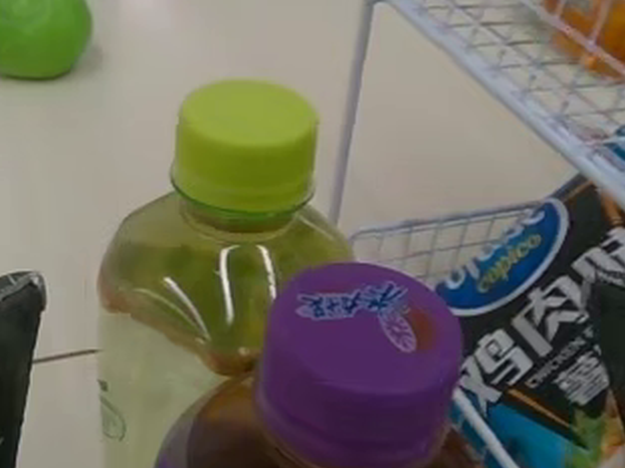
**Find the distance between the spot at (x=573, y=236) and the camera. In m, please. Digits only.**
0.247

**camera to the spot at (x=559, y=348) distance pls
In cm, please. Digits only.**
23.3

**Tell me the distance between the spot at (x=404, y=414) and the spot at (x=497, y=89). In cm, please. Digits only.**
11.6

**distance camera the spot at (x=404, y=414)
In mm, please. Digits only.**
104

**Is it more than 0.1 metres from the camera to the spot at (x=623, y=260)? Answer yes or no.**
yes

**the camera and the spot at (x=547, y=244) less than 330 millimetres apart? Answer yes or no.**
yes

